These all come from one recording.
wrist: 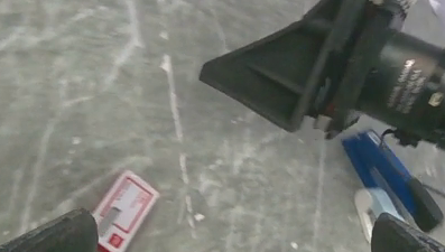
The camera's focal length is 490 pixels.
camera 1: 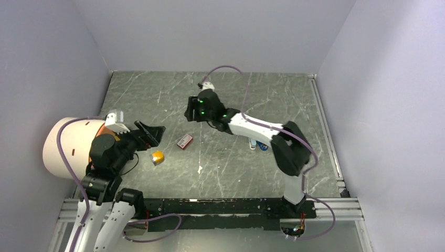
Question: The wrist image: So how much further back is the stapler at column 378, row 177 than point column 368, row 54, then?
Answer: ~31.4 cm

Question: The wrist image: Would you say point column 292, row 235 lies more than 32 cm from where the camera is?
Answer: yes

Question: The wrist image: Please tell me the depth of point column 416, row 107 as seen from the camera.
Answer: ~27.6 cm

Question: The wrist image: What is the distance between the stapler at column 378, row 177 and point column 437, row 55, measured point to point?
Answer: ~33.5 cm

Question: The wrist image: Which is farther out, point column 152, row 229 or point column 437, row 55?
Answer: point column 152, row 229

